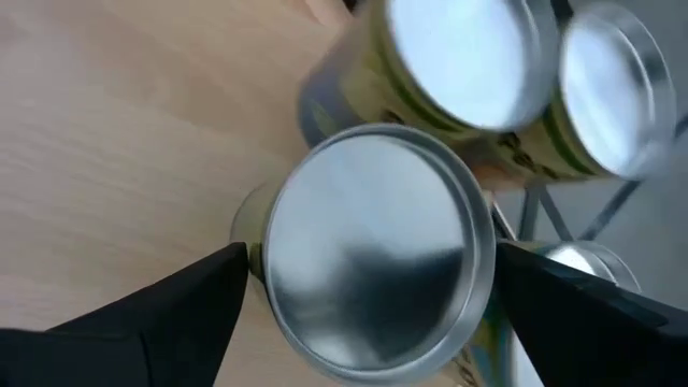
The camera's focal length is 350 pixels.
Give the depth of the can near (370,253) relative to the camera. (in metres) 0.104
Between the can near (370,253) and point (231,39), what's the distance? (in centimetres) 13.8
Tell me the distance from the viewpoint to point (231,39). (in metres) 0.177
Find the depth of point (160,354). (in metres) 0.063
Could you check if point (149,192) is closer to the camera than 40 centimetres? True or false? True.
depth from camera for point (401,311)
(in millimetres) 105
